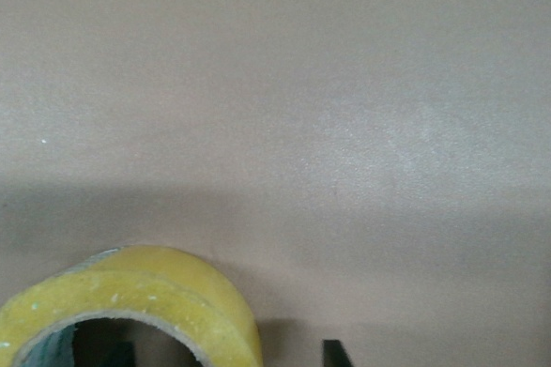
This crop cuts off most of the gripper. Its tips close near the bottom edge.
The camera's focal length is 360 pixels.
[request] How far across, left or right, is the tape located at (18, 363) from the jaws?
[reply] left: 7.2 cm
